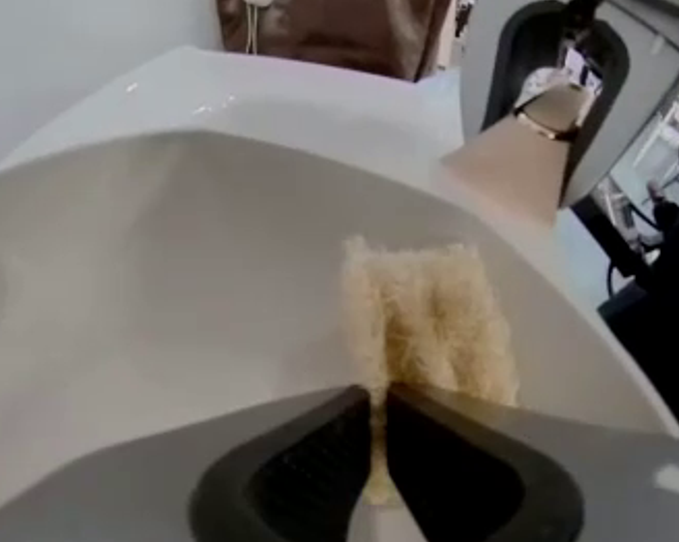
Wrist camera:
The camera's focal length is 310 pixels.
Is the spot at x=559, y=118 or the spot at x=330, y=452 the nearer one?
the spot at x=330, y=452
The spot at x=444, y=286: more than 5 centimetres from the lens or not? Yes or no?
yes
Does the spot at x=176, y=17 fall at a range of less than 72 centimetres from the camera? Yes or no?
yes
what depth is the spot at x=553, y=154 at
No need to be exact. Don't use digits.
eleven centimetres
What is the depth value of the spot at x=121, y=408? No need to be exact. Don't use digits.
twelve centimetres
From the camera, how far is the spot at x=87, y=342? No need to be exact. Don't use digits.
thirteen centimetres
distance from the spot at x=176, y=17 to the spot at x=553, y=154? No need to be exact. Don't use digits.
forty-seven centimetres
